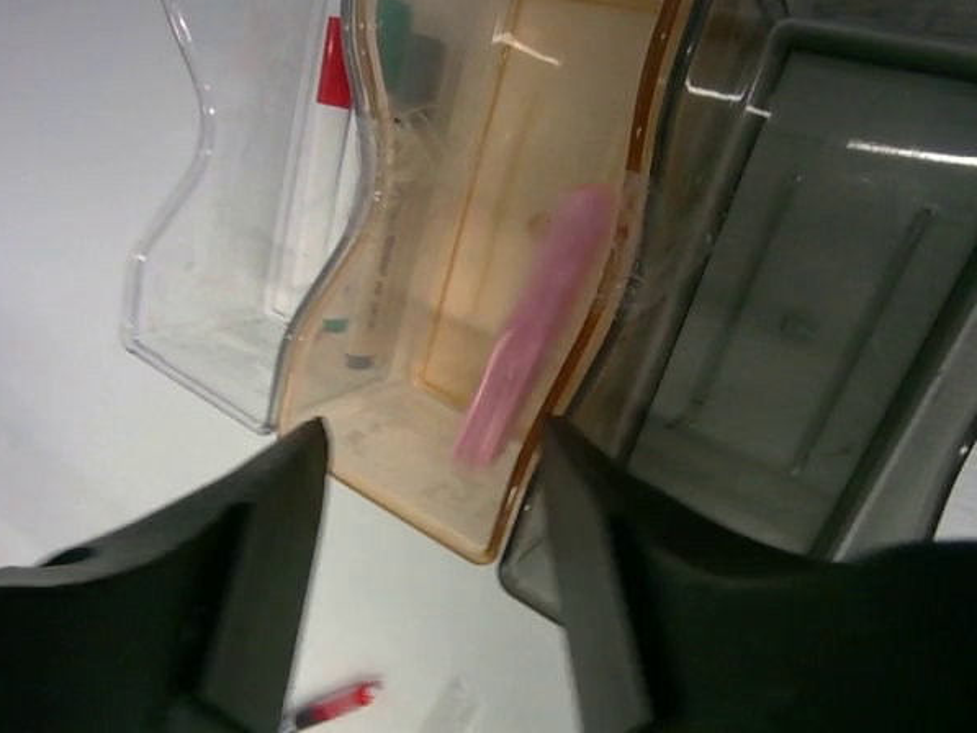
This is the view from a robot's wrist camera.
Euclidean distance, fingertips → the red pen at pixel column 357, row 696? No need to be exact. 0.21 m.
